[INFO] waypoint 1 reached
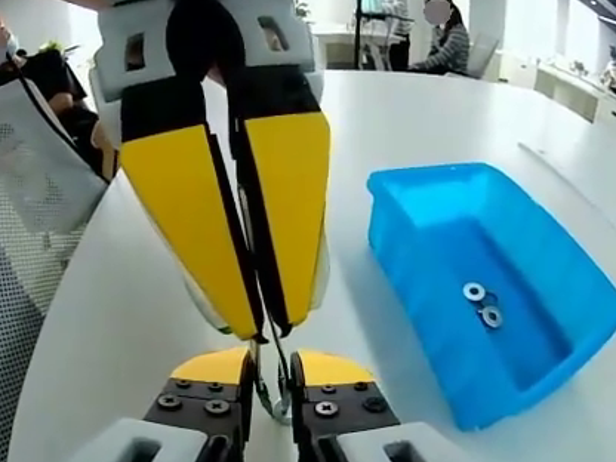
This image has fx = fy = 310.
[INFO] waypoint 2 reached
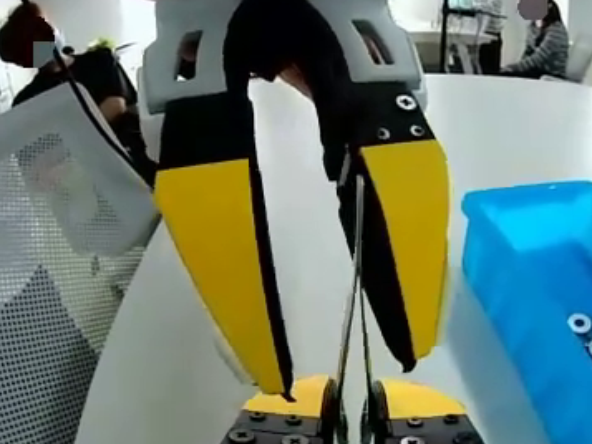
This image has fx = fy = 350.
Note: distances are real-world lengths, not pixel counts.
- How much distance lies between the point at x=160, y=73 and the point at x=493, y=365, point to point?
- 18.7 centimeters
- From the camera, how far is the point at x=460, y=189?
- 28.6 centimeters
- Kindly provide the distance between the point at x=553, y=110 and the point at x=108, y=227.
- 66.0 centimeters
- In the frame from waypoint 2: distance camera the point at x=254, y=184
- 7.4 centimeters
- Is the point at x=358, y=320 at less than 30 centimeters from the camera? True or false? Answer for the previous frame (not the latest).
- True
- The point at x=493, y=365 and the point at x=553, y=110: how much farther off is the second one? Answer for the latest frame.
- 31.7 centimeters
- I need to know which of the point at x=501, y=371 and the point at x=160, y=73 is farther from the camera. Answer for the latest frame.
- The point at x=501, y=371
